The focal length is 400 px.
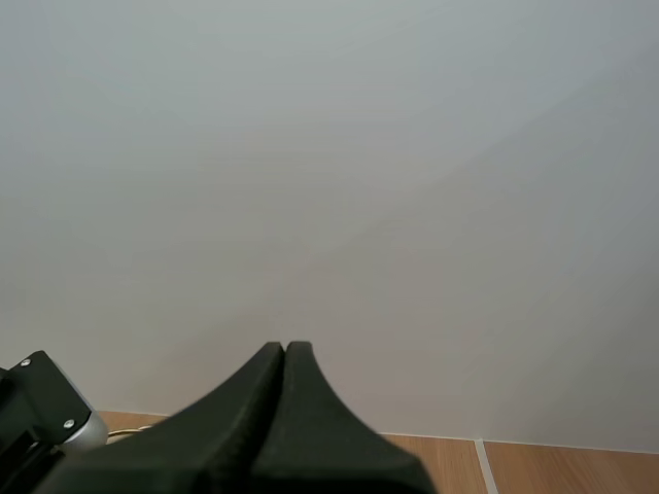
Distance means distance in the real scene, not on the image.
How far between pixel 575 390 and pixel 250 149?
0.483 meters

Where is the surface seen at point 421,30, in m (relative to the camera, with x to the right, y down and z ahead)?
(0.074, -0.182, 0.327)

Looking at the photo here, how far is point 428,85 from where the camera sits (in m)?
0.348

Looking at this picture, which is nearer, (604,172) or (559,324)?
(604,172)

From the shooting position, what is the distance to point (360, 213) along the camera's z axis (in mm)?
412

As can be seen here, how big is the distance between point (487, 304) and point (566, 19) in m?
0.280

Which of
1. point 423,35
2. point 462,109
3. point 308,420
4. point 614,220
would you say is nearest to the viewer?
point 308,420

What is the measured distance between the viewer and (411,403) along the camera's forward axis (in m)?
0.532

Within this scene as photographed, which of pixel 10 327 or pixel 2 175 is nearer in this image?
pixel 2 175

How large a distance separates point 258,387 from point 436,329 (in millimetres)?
417

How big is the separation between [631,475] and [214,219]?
0.601 meters

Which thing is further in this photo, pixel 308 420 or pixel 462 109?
pixel 462 109

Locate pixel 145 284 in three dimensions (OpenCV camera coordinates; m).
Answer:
(-0.228, 0.041, 0.487)

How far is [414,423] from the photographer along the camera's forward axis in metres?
0.547

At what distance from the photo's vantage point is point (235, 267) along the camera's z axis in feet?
1.507

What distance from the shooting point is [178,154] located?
399 mm

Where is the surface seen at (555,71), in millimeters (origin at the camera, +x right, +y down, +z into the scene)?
(189, -152, 334)

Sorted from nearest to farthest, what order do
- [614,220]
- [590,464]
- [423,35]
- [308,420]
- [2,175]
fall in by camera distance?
[308,420] < [423,35] < [614,220] < [2,175] < [590,464]

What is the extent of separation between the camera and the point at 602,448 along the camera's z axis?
21.02 inches

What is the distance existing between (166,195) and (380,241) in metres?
0.233

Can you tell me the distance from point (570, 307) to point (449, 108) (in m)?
0.264

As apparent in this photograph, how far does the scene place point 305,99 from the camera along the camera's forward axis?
361 mm

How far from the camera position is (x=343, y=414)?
2.89 inches
